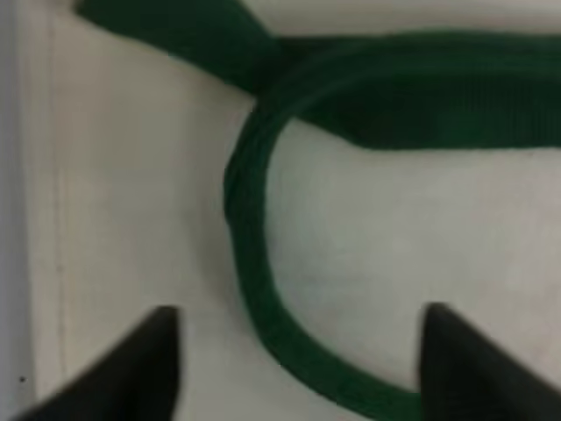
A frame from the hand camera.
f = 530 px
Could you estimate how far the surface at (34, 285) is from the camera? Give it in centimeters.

24.0 cm or so.

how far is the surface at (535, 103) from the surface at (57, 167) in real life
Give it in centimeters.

~20.0 cm

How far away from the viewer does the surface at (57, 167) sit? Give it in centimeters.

The camera is 22.7 cm from the surface at (57, 167).

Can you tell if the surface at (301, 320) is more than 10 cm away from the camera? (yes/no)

Yes.

